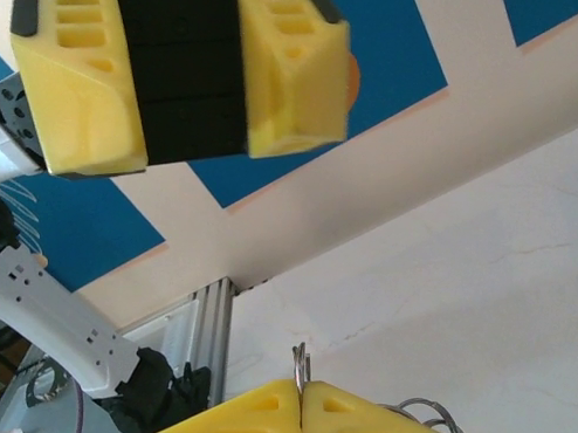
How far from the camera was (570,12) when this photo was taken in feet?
2.152

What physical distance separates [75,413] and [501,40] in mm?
915

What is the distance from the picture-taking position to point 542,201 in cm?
59.9

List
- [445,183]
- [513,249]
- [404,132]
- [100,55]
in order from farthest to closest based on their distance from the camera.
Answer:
[445,183]
[404,132]
[513,249]
[100,55]

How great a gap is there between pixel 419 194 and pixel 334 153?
6.71 inches

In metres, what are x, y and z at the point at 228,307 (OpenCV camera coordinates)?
(-0.106, 0.160, 0.806)

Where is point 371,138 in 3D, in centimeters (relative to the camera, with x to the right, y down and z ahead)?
(13.3, -12.4, 74.2)

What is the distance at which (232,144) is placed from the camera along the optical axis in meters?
0.186

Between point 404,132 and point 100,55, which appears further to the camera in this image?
point 404,132

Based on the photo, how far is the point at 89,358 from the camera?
0.500 m

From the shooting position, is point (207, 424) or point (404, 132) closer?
point (207, 424)

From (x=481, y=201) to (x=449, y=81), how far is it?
19.0 centimetres

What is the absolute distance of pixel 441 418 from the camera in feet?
1.456

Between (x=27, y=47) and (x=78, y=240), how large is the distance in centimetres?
78.3

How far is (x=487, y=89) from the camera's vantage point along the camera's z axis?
27.86 inches

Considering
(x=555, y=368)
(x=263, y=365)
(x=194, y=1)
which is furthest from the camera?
(x=263, y=365)

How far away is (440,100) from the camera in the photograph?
71.3 cm

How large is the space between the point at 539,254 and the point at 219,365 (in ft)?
1.526

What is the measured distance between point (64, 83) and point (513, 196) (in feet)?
2.114

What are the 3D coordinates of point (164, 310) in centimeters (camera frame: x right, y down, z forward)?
(-24.1, 18.2, 88.6)

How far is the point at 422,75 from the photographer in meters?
0.693

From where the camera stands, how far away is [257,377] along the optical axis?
0.626 metres

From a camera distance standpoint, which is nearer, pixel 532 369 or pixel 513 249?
pixel 532 369
